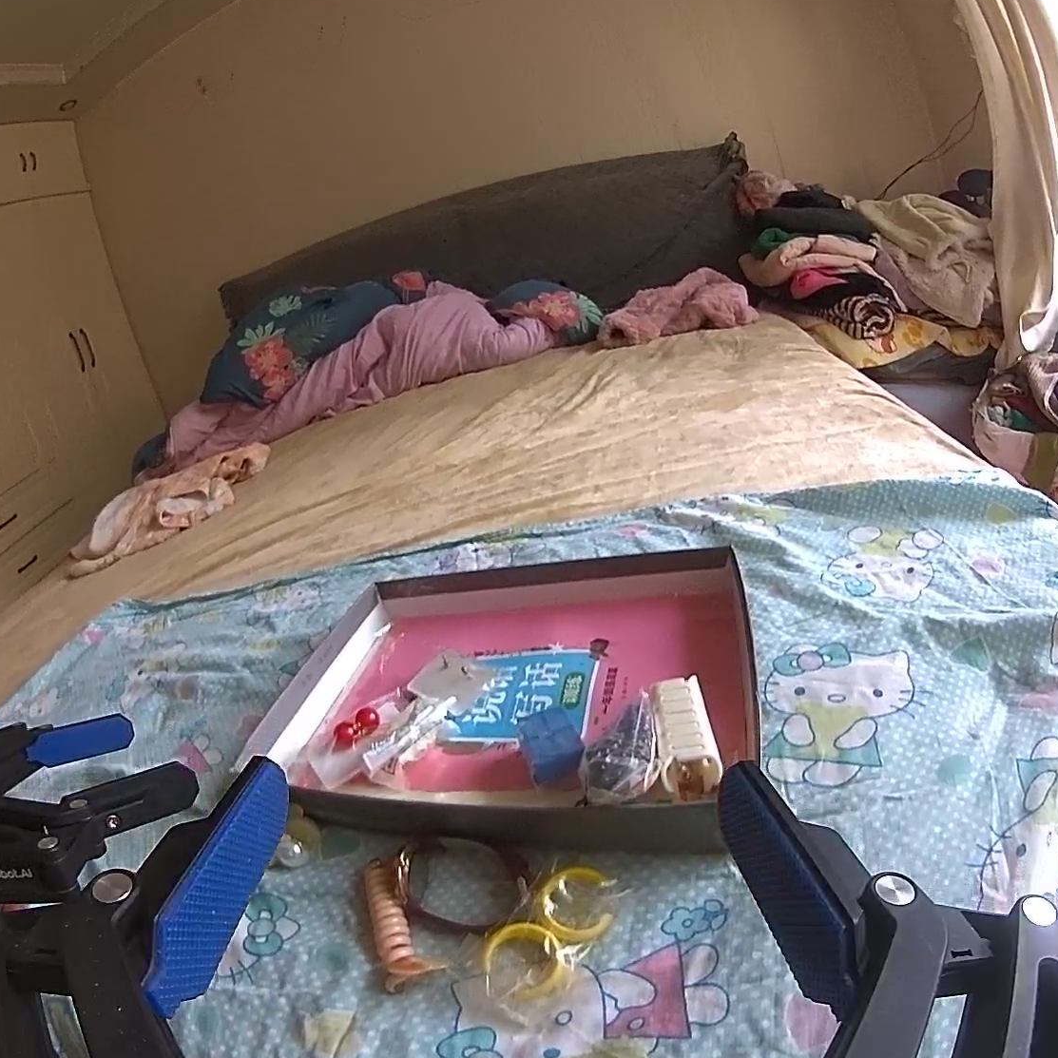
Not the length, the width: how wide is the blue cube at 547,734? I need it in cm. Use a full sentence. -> A gripper closing on the blue cube at 547,734 needs an opening of about 3.2cm.
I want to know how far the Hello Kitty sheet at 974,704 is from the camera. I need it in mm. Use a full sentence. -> The camera sees the Hello Kitty sheet at 974,704 at a depth of 258mm.
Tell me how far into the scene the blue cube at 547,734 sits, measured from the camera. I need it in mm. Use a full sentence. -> The range from the camera to the blue cube at 547,734 is 310mm.
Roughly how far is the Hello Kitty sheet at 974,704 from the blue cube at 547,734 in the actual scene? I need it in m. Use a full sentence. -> The straight-line distance between the Hello Kitty sheet at 974,704 and the blue cube at 547,734 is 0.260m.
